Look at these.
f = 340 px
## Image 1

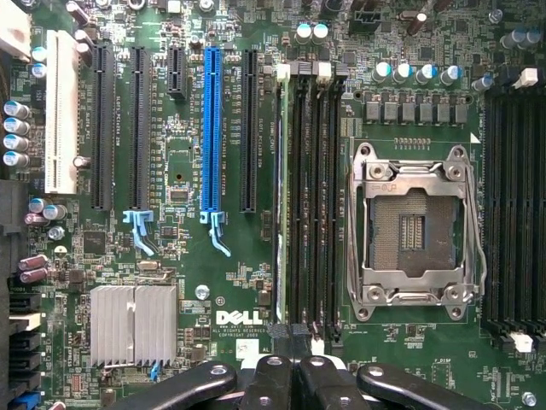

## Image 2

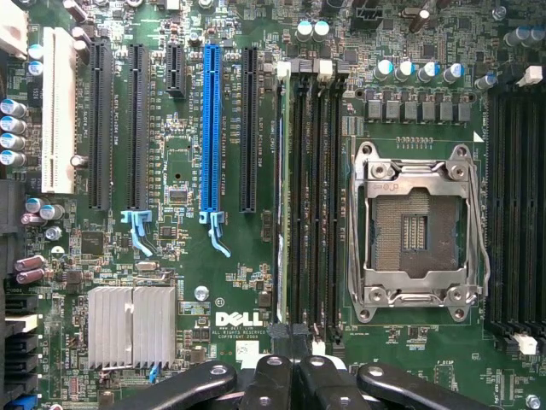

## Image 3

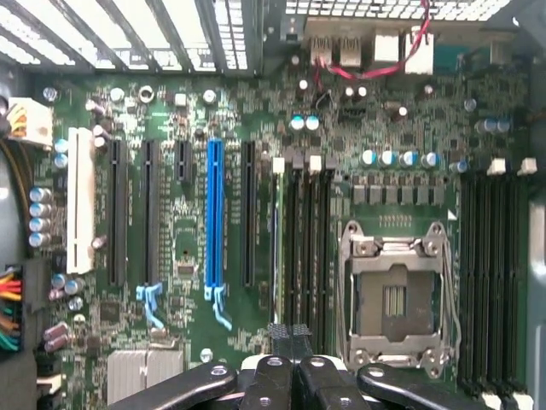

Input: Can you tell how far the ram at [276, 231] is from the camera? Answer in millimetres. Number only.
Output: 199
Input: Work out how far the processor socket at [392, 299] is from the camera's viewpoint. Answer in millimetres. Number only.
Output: 220
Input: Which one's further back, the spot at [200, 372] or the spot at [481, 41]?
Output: spot at [481, 41]
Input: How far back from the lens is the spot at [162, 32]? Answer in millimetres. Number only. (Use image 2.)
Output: 190
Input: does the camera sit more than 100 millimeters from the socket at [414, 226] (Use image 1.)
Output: yes
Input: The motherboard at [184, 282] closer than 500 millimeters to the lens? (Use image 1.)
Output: yes
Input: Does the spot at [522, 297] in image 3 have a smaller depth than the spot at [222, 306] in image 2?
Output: no
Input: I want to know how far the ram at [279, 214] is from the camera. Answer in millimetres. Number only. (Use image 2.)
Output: 180
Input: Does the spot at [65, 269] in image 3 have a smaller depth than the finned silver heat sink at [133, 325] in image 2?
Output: no
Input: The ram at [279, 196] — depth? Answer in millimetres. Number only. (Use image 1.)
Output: 180
